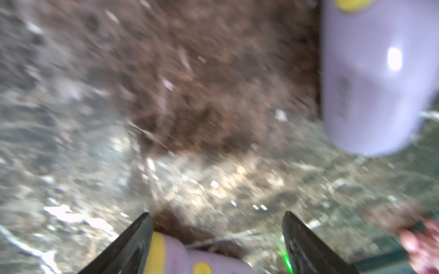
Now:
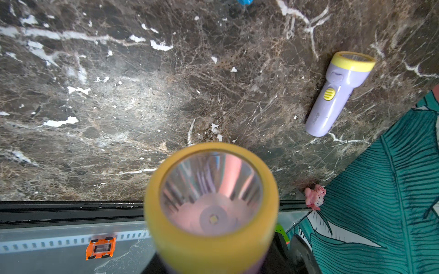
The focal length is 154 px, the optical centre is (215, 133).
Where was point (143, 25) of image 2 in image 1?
out of view
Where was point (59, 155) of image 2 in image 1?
out of view
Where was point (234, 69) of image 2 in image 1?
out of view
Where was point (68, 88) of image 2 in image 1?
out of view
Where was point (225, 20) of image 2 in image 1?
out of view
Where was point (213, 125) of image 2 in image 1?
[55, 210]
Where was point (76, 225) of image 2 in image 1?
out of view
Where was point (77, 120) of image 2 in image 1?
out of view
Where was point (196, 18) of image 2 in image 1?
out of view
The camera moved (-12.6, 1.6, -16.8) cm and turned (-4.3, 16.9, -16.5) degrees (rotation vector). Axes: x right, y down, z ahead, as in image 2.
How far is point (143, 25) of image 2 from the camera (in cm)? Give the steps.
In image 1: out of view, so can't triangulate
Estimated depth ≈ 14.2 cm
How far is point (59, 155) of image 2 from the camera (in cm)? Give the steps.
In image 1: out of view, so can't triangulate
Estimated depth ≈ 18.9 cm
